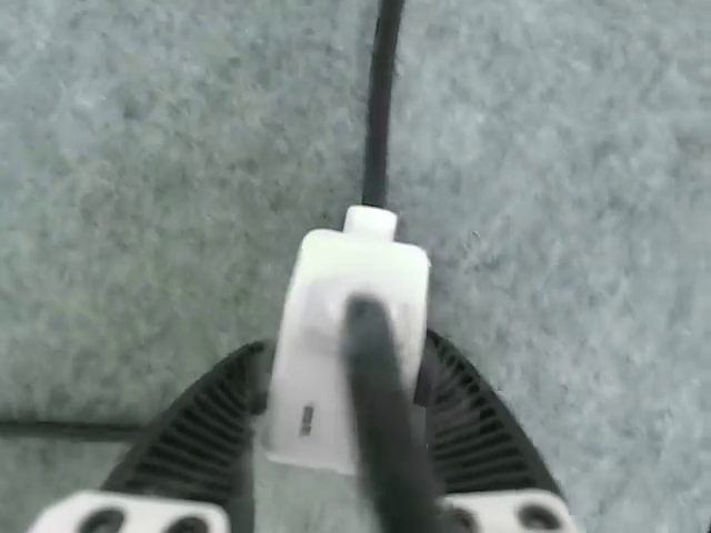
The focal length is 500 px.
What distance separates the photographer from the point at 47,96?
0.454ft

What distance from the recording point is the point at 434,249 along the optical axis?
0.158 m

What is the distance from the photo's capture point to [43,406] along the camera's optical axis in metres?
0.135

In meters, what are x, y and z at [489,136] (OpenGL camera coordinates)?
(0.045, 0.040, -0.163)

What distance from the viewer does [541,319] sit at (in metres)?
0.161

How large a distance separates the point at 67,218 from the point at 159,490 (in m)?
0.089

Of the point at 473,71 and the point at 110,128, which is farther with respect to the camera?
the point at 473,71

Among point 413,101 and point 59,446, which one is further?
point 413,101

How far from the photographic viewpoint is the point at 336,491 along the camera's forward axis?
0.141 metres

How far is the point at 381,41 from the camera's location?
15.2 centimetres

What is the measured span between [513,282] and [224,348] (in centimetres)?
9.1

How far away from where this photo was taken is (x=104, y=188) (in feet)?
0.458

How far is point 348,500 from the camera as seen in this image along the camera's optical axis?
142mm

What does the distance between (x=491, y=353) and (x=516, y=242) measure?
0.036 metres

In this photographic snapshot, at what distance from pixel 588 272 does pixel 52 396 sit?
0.536ft

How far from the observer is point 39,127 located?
0.138 metres

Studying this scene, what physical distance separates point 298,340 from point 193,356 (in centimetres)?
4.6

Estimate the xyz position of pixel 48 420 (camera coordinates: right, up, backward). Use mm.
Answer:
(-81, -43, -136)

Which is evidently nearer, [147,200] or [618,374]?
[147,200]

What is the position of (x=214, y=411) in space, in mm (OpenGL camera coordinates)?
(-26, -29, -97)

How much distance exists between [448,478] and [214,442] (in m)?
0.041
